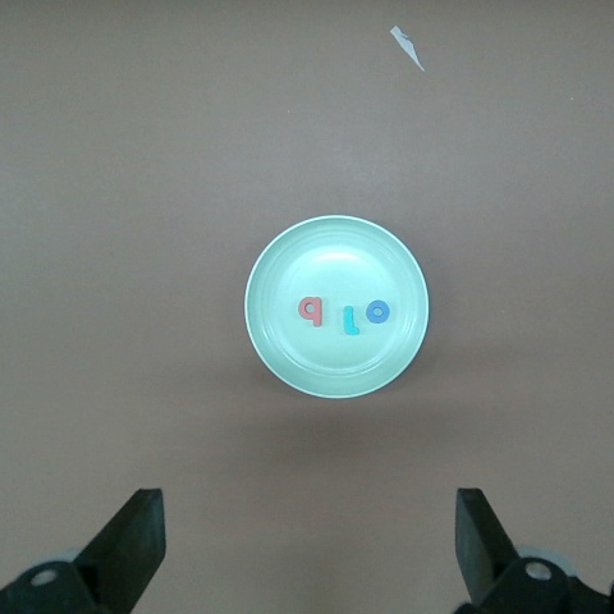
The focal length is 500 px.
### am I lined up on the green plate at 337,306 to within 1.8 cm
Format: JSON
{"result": false}

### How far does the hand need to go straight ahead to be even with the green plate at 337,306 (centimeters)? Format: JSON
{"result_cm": 39}

